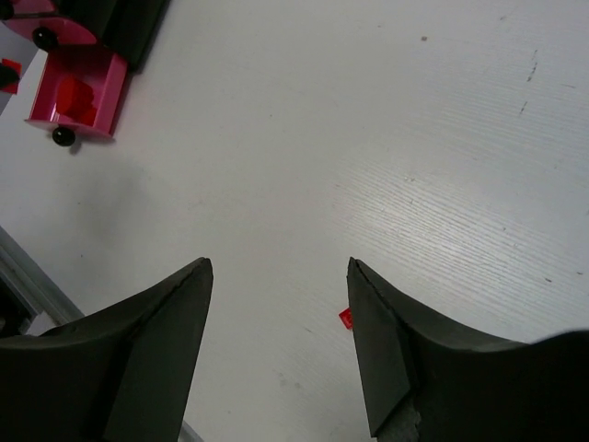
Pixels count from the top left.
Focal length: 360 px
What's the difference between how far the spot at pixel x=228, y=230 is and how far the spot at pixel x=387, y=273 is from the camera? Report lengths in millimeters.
Approximately 82mm.
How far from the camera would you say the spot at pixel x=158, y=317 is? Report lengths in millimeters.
It's 96mm away.
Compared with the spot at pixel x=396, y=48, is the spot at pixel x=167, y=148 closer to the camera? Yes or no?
No.
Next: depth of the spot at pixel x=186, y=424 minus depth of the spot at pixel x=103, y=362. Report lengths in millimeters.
About 313mm further away.
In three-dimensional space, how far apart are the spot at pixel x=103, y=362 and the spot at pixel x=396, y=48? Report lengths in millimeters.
Around 417mm.
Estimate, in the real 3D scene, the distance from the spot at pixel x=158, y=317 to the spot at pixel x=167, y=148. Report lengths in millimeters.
Roughly 440mm.
